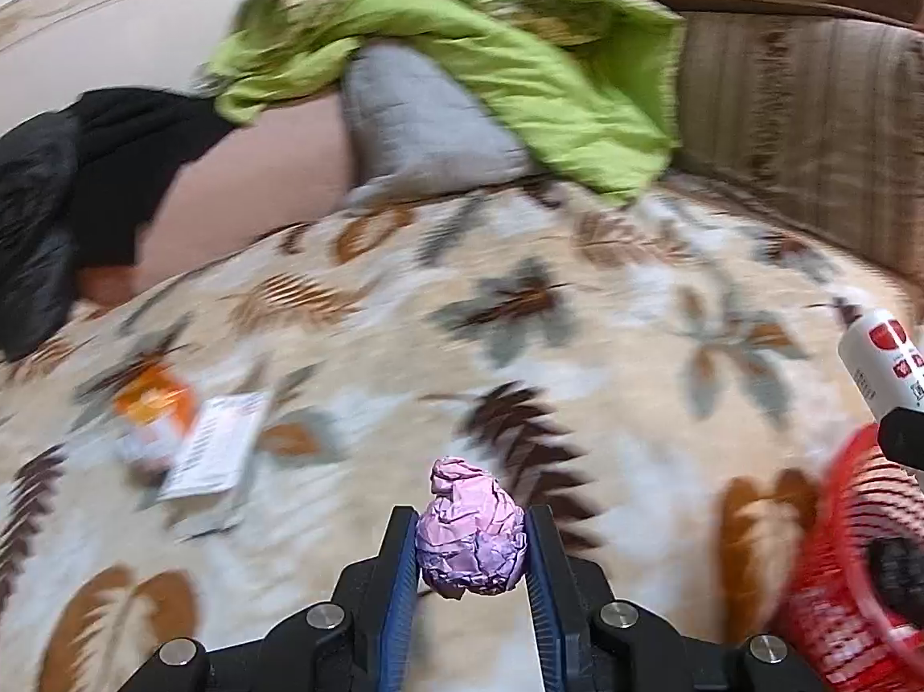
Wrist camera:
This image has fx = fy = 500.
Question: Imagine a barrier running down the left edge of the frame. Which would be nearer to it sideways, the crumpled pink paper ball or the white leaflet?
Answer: the white leaflet

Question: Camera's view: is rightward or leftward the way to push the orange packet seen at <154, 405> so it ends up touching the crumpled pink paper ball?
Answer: rightward

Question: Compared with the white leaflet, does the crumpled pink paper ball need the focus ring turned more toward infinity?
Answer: no

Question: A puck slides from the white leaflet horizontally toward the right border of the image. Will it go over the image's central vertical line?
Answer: yes

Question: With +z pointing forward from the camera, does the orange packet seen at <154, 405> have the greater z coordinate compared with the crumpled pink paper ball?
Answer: yes

